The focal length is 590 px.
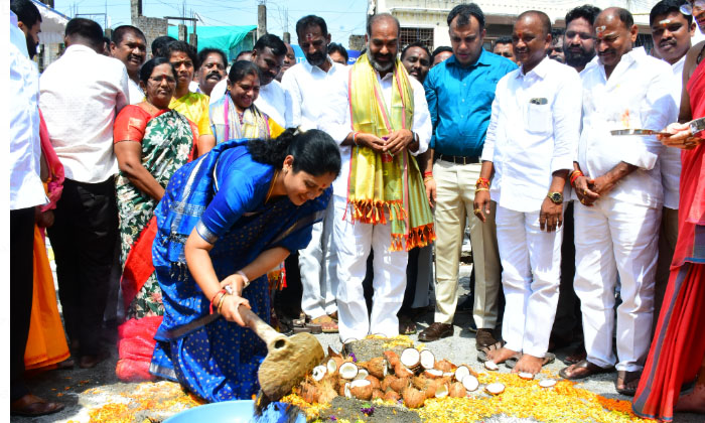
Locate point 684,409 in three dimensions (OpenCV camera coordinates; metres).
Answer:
(1.80, 1.07, 3.18)

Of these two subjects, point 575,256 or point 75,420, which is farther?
point 575,256

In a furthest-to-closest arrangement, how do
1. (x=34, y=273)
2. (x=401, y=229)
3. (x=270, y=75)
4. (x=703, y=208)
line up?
(x=270, y=75), (x=401, y=229), (x=34, y=273), (x=703, y=208)

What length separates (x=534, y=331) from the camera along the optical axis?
3859 millimetres

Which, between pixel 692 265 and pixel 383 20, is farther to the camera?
pixel 383 20

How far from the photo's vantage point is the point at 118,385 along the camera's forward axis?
3.54 meters

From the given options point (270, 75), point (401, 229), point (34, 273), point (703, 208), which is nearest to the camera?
point (703, 208)

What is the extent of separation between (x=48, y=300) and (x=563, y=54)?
4814mm

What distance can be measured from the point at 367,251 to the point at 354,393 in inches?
51.2

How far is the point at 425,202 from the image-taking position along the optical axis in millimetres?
4352

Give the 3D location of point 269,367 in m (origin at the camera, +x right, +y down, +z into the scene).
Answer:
(-0.36, 0.67, 2.53)

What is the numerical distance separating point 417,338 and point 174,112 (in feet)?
8.01

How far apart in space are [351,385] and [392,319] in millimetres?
1162

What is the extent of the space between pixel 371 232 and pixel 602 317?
1641mm

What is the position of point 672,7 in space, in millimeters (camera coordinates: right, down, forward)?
(2130, -1358, 3910)

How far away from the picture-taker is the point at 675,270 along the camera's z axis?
3133 millimetres

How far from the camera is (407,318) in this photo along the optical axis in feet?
16.0

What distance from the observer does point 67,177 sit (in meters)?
3.72

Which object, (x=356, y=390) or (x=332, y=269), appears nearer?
(x=356, y=390)

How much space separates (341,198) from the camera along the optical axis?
4285mm

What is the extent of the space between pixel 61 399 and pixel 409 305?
110 inches

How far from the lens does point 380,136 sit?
4250mm

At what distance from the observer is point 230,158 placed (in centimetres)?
317
